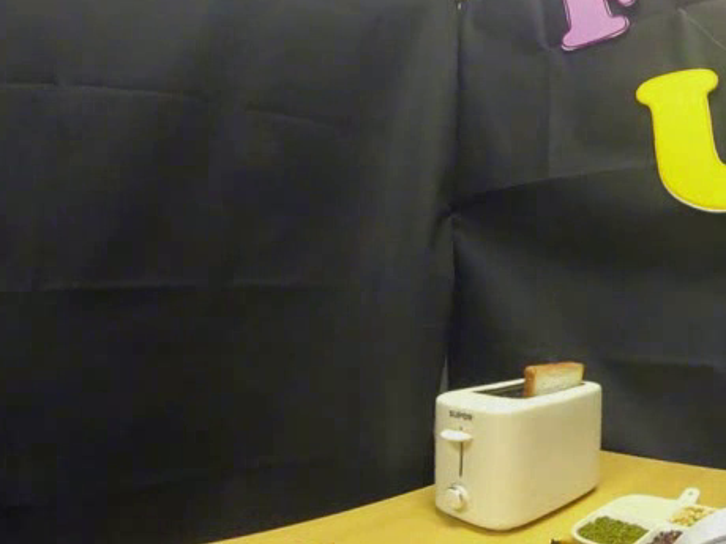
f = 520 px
The spot at pixel (395, 262) is further than the white divided dish @ (636, 529) by how much?
A. 132.0 cm
B. 59.3 cm
C. 39.8 cm
D. 88.5 cm

B

The spot at pixel (455, 112) is further than the toaster @ (518, 450) by how much?
A. 114.0 cm
B. 65.3 cm

B

The spot at pixel (90, 543) is further than the spot at pixel (690, 516) by how much?
A. 237.9 cm
B. 23.1 cm
C. 109.4 cm
D. 50.3 cm

B

The spot at pixel (420, 248) is further than the spot at pixel (10, 284) by how much?
A. 38.3 cm
B. 108.1 cm
C. 64.4 cm

A

Tell me how far into the scene the spot at pixel (93, 273) sits, measured from the camera.
A. 71.6 cm
B. 7.1 cm
C. 33.2 cm
D. 15.4 cm

A

What is the direct line distance between the toaster @ (518, 450) and the white divided dish @ (636, 529)?
A. 7.6 cm
B. 16.2 cm
C. 34.5 cm
D. 3.6 cm

B

